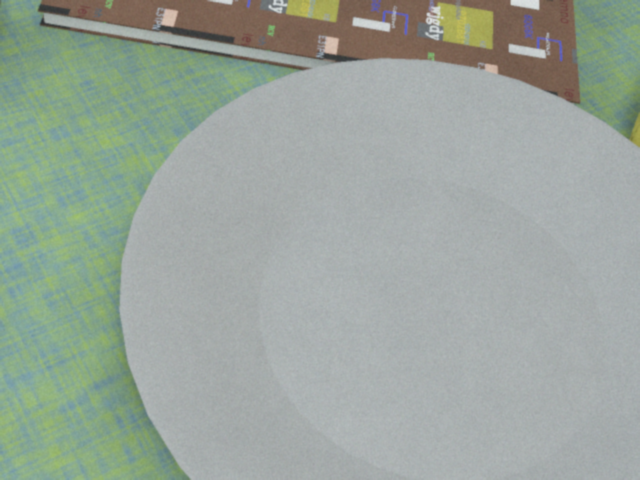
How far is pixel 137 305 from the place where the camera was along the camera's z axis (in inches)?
13.16

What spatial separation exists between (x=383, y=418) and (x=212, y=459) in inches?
2.62

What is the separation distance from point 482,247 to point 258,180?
94 mm

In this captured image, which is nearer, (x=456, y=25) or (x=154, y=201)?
(x=154, y=201)

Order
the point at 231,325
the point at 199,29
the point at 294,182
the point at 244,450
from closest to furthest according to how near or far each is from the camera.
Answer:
the point at 244,450 < the point at 231,325 < the point at 294,182 < the point at 199,29

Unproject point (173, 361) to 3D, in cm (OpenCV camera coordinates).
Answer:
(-5.0, 4.1, 32.9)

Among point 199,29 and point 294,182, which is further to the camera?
point 199,29

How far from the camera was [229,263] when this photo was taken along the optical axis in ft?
1.20

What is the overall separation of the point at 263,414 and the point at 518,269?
12.3 centimetres

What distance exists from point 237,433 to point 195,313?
4.9cm

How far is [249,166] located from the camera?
15.27 inches

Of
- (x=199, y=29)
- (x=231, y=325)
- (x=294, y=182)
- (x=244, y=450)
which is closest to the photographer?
(x=244, y=450)

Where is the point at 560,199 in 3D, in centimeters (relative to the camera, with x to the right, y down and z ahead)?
(10.1, -1.7, 40.5)

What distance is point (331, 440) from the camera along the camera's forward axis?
33.5 centimetres

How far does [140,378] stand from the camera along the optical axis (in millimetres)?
317

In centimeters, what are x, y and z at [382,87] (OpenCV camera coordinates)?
(2.7, -6.6, 41.5)

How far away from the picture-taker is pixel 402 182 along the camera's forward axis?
16.00 inches

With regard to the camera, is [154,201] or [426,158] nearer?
[154,201]

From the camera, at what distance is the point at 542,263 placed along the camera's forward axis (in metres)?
0.39

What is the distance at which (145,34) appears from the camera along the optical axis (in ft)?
1.44

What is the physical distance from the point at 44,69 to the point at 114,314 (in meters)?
0.13

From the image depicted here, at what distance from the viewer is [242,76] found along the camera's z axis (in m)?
0.44

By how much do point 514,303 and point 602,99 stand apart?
0.439ft
